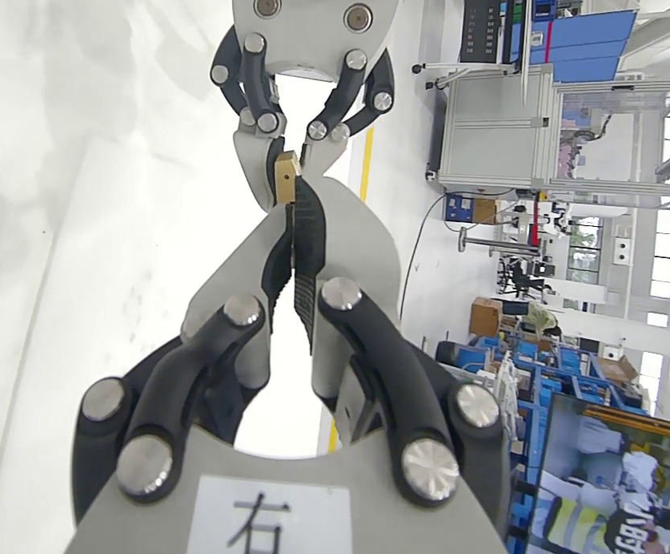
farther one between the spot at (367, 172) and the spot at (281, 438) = the spot at (367, 172)
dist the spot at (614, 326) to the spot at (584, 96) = 15 ft
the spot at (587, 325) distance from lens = 21 ft
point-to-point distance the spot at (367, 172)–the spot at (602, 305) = 18 ft
